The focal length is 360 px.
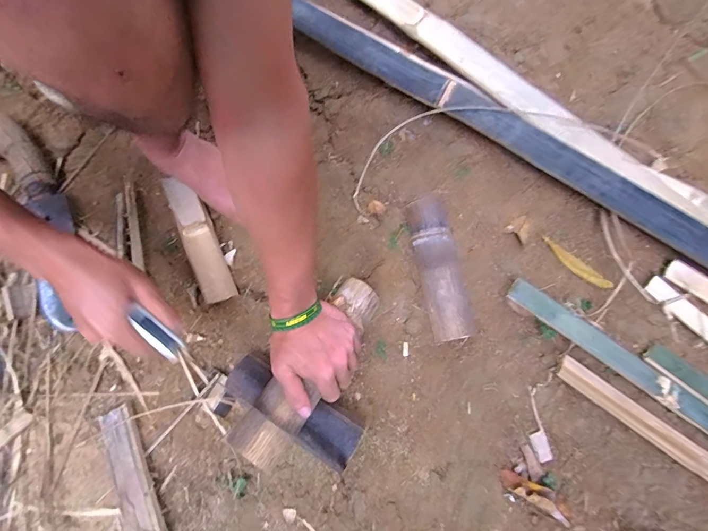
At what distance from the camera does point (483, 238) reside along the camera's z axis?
1.804ft

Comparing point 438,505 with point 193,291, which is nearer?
point 438,505

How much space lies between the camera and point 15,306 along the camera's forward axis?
51.3 centimetres

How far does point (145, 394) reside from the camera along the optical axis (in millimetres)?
504

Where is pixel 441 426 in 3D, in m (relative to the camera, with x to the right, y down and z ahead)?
(0.116, 0.213, 0.480)

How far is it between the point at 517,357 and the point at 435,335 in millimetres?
118

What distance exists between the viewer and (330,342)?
1.392 ft

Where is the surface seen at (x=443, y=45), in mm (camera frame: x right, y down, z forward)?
(144, -355, 585)

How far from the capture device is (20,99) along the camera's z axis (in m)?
0.605

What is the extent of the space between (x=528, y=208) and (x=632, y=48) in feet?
1.091

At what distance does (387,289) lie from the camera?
52.9 cm

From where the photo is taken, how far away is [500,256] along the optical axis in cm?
54.3

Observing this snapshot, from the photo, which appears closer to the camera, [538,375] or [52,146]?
[538,375]

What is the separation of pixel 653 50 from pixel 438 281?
1.760ft

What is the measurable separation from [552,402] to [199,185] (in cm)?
58.4

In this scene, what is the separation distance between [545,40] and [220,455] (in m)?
0.831

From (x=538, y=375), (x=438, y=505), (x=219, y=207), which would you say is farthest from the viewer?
(x=219, y=207)

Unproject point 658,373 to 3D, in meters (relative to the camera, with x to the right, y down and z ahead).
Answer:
(0.403, 0.142, 0.480)

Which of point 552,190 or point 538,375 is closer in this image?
point 538,375

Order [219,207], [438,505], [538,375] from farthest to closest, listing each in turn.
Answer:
[219,207], [538,375], [438,505]

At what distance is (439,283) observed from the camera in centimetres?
50.7

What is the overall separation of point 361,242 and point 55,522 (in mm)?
536

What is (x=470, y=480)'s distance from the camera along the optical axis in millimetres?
459
